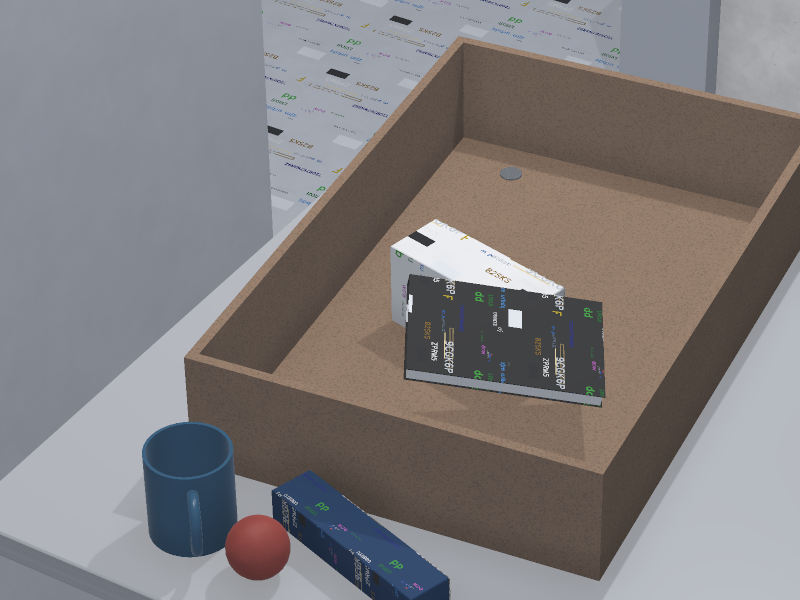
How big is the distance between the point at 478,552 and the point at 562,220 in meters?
0.513

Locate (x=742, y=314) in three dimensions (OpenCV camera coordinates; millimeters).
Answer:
(325, 14, 2736)

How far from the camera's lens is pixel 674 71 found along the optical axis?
426.3cm

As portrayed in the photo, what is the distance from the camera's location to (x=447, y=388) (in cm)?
271.2

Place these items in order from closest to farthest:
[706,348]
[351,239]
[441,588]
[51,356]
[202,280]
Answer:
[441,588] < [706,348] < [351,239] < [51,356] < [202,280]

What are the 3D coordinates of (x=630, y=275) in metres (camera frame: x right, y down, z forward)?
(0.228, -0.024, 2.854)

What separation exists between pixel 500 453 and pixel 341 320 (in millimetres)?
383

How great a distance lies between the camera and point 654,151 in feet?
9.718

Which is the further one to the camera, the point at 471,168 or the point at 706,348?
the point at 471,168

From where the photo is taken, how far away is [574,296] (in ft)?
9.275

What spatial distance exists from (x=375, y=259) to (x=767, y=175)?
407 millimetres

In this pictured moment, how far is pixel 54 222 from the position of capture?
117.96 inches

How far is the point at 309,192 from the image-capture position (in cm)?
418.4

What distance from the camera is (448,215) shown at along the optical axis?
9.653ft

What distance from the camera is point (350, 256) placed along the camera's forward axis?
9.335ft

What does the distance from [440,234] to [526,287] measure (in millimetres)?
118

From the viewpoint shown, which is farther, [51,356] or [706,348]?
[51,356]
